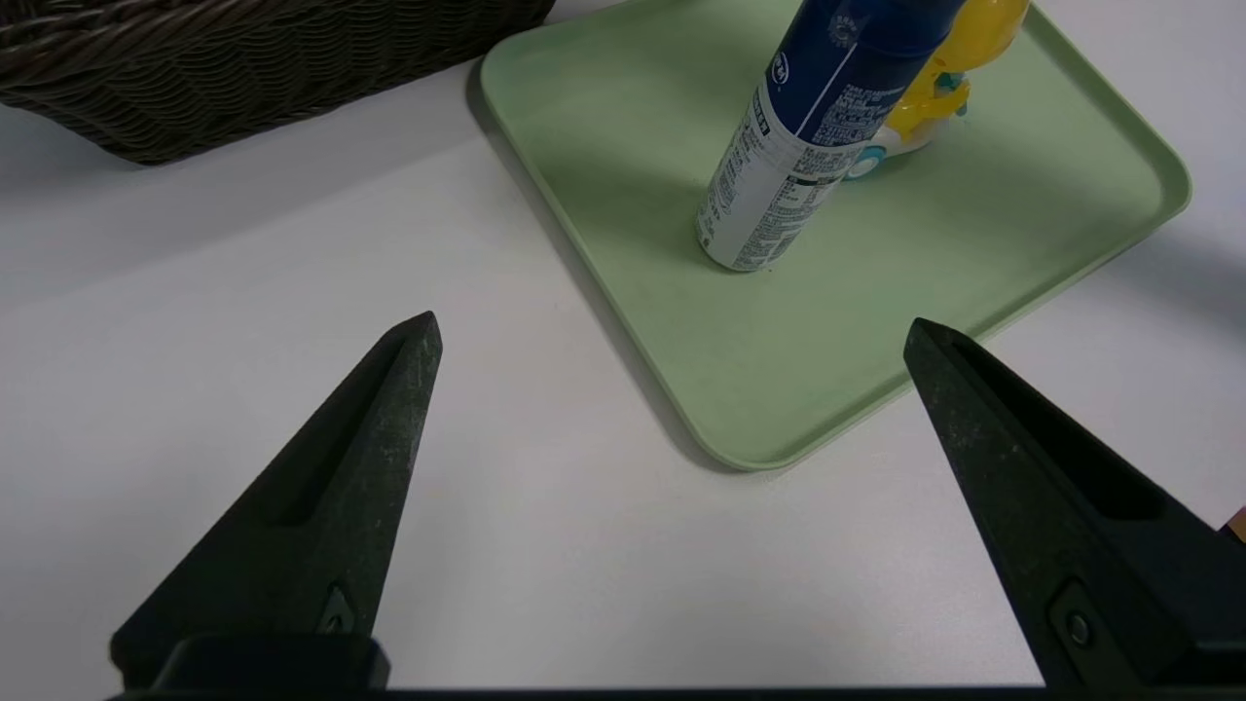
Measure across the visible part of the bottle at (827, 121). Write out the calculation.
Real size ~ 4.5 cm
Edge pixels: (765, 76), (863, 147)
Size in pixels = sqrt((863 - 765)**2 + (147 - 76)**2) = 121 px
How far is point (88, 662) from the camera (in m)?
0.221
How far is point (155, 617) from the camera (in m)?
0.062
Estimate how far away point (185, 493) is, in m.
0.246
